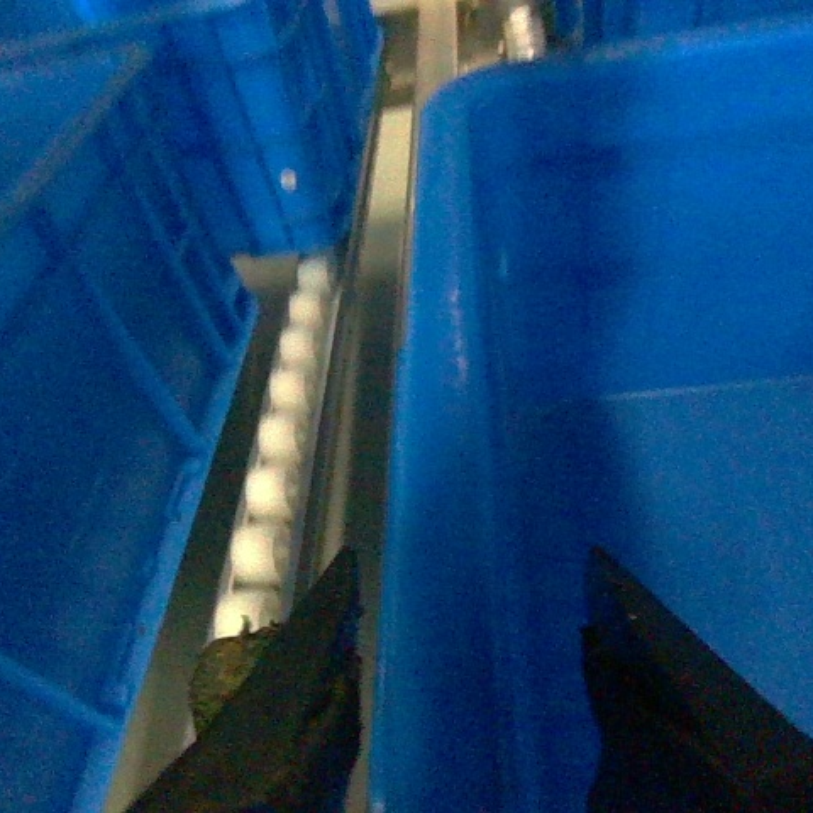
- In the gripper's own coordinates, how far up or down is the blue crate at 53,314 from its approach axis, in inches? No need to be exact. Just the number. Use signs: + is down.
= 1
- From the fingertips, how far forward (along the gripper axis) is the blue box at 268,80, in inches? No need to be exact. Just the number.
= 14
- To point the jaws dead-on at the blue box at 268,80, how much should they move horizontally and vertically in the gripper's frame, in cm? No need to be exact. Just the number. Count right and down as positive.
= -9, -4
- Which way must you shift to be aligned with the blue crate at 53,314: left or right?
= left
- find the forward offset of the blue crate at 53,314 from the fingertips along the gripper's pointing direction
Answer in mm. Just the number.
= 172
